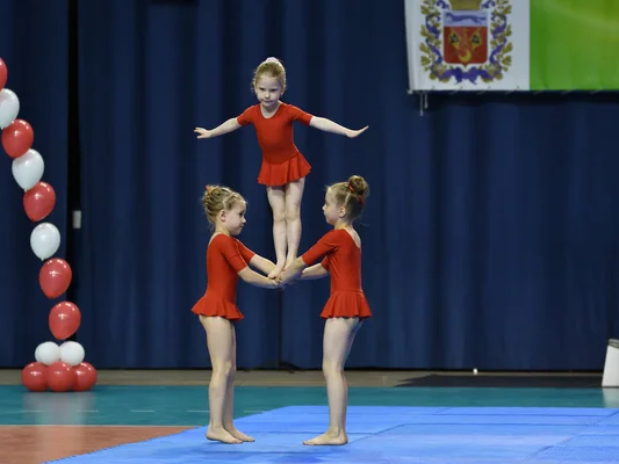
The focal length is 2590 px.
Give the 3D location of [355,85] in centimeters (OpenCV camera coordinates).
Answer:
(40, -125, 2203)

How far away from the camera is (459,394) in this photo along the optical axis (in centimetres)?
1850

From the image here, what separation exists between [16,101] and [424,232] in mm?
4538

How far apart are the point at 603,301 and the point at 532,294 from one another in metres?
0.59

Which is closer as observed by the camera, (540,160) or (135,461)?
(135,461)

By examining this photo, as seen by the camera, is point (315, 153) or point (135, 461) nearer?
point (135, 461)

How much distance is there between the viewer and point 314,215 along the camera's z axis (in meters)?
22.0

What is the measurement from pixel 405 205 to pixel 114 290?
2.71 meters

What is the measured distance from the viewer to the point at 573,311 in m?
21.6

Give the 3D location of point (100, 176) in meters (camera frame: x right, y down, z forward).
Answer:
(-1.83, -0.48, 22.63)

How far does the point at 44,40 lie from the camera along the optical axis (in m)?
22.6

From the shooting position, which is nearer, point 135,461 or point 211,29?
point 135,461

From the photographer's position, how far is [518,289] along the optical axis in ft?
71.1

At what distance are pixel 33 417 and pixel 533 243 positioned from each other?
6960mm

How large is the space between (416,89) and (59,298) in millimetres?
3748

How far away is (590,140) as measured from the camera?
70.6 feet

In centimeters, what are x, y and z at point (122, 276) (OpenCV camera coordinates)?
(-163, 39, 2255)

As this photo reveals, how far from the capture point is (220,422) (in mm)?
12392

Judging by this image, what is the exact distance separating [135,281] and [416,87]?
3.07 meters

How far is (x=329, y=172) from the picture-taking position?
22.0 metres

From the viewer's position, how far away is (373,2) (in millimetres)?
22014
